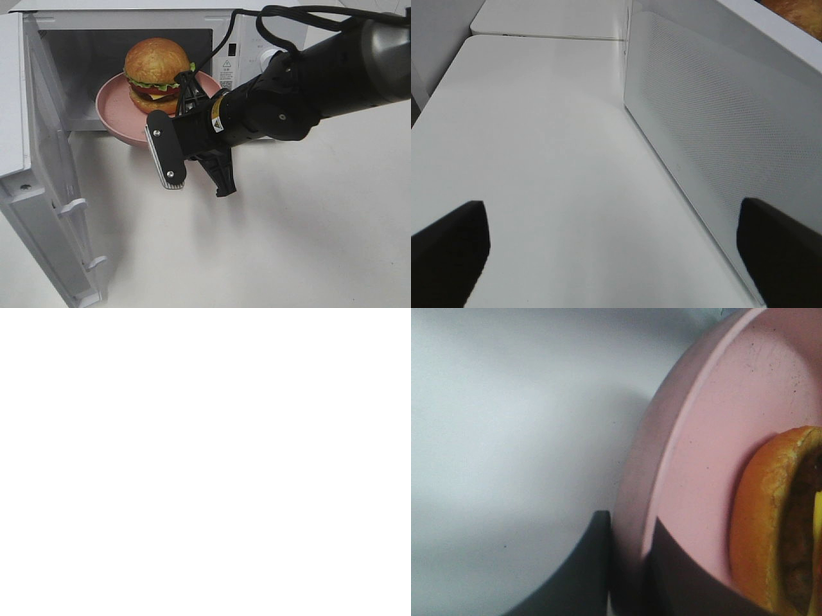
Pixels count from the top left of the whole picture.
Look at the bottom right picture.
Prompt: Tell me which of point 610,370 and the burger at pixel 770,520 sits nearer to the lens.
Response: burger at pixel 770,520

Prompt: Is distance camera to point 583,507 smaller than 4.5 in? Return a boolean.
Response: false

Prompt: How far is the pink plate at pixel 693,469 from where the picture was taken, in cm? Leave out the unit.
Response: 15.1

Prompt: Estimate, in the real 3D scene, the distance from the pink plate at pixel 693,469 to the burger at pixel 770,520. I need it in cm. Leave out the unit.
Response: 4.3

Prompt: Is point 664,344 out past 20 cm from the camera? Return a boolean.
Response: true

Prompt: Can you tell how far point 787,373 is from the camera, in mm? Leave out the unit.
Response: 169

